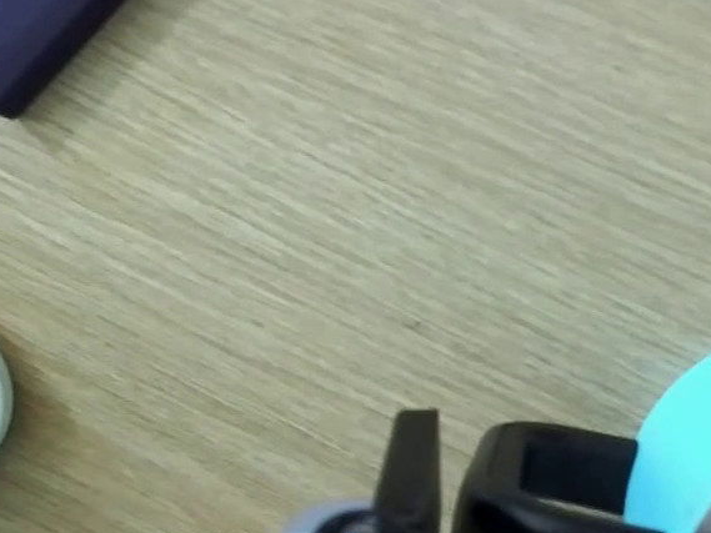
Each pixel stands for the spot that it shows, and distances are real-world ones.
Pixel (343,400) and pixel (384,295) are 31 mm apart.
In camera coordinates, pixel (384,295) has a depth of 251 mm.
The distance between the camera and pixel (124,186) comes out to 268 mm.
